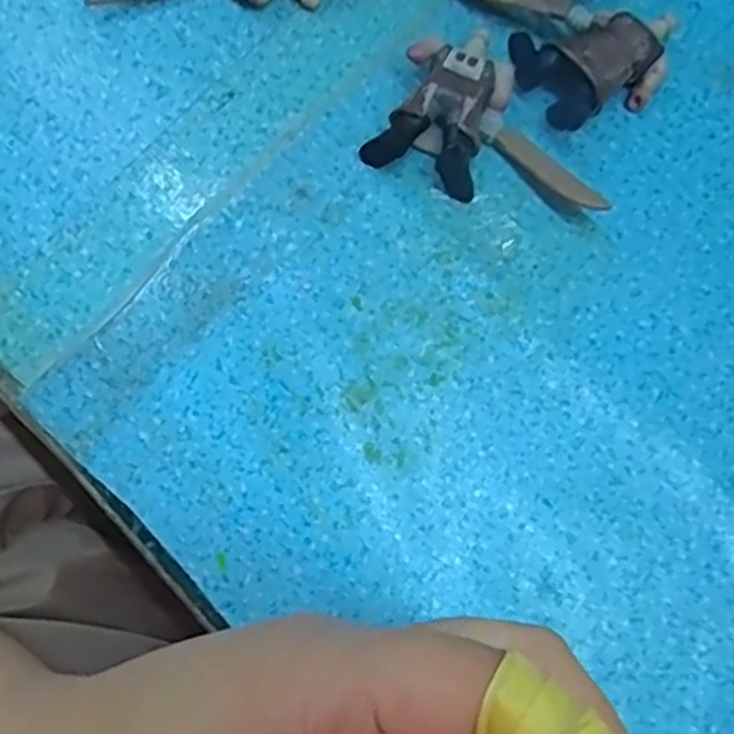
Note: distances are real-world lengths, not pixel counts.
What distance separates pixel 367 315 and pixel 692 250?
11.2 centimetres

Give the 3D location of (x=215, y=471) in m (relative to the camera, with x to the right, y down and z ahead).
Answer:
(-0.047, 0.032, 0.228)

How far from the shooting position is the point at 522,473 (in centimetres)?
22.9

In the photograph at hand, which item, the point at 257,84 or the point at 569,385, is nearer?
the point at 569,385

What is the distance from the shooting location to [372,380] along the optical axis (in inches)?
9.25

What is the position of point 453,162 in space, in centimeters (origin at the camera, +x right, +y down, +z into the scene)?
(2.8, -6.7, 24.1)

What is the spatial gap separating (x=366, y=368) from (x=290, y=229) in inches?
2.13

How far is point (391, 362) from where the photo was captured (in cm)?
23.7

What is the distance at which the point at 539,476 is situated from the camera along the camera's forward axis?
0.751 feet

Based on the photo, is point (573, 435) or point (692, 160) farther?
point (692, 160)

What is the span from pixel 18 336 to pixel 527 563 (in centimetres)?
17.5

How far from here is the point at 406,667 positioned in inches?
4.90

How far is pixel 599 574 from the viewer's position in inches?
8.74

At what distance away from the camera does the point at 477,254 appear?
0.807 feet

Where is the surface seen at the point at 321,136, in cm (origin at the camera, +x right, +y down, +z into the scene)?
(-1.6, -7.9, 25.4)

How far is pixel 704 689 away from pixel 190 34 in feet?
0.892

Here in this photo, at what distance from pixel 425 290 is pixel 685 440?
9.5cm

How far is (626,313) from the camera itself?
242mm

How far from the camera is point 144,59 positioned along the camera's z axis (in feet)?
0.857

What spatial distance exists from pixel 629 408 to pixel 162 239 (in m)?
0.162

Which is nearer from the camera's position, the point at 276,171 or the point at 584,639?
the point at 584,639
